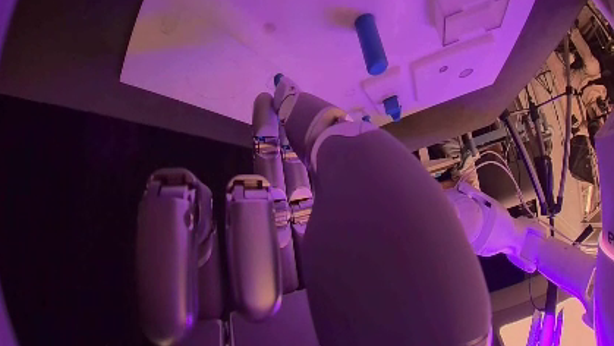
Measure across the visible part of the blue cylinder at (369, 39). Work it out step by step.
Physical size ≈ 4.2 cm
Edge pixels: (363, 15), (379, 73)
Size in pixels = √((379 - 363)² + (73 - 15)²) = 60 px
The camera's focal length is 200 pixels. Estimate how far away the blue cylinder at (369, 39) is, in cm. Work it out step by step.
Depth = focal length · physical size / size in pixels = 200 · 4.2 / 60 = 14.0 cm
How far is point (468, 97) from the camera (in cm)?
34.6
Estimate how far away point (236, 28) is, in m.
0.129
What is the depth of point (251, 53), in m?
0.159
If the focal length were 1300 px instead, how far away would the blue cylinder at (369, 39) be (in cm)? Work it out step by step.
Depth = focal length · physical size / size in pixels = 1300 · 4.2 / 60 = 91.0 cm
